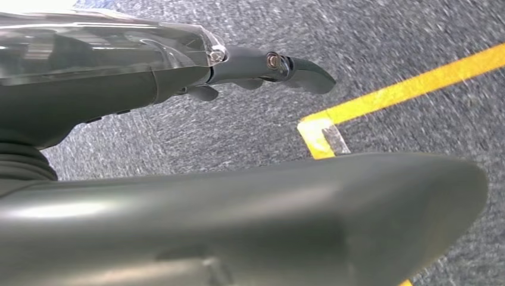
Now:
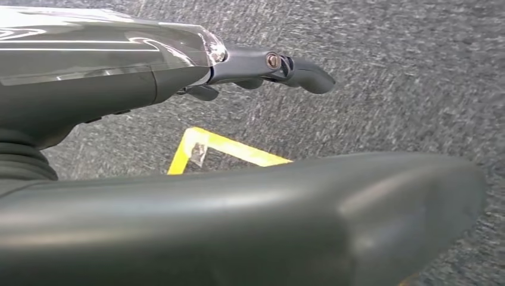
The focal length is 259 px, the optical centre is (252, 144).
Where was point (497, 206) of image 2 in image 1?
out of view
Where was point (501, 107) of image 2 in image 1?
out of view
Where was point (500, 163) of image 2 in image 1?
out of view
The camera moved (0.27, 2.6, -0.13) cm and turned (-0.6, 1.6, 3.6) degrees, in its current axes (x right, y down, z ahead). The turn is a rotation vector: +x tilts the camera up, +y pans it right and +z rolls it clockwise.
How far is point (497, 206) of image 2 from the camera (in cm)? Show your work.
Same point in image 1: out of view, so can't triangulate
Depth ≈ 30.0 cm
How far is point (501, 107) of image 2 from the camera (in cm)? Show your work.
Same point in image 1: out of view, so can't triangulate
Depth ≈ 29.0 cm
